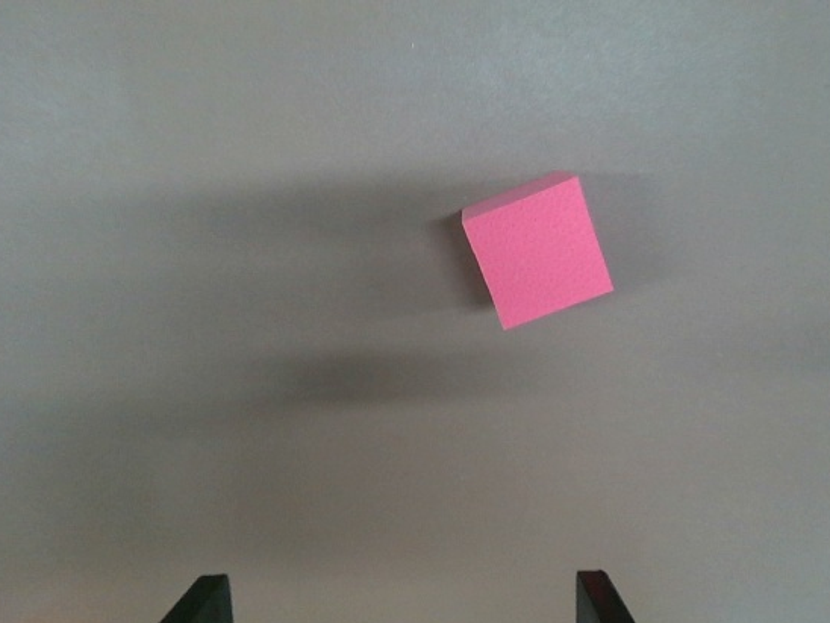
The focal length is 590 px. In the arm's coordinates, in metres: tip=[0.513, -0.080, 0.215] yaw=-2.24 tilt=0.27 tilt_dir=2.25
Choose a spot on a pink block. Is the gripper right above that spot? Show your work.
Pink block: pixel (533, 238)
Spot straight below the gripper: (444, 332)
Error right in the picture ~ 0.048 m
Error up in the picture ~ 0.066 m
Picture right, in the arm's axes = (cos(yaw), sin(yaw)) = (cos(-2.24), sin(-2.24)) = (-0.620, -0.784)
Picture up, in the arm's axes = (-sin(yaw), cos(yaw)) = (0.784, -0.620)
Move = error right * picture right + error up * picture up = 0.048 * (-0.620, -0.784) + 0.066 * (0.784, -0.620) = (0.022, -0.079) m
Target = tip + move = (0.513, -0.080) + (0.022, -0.079) = (0.535, -0.159) m
Distance to move = sqrt(0.022**2 + (-0.079)**2) = 0.082 m
Lined up (within 0.02 m)? 0.082 >= 0.02, so no
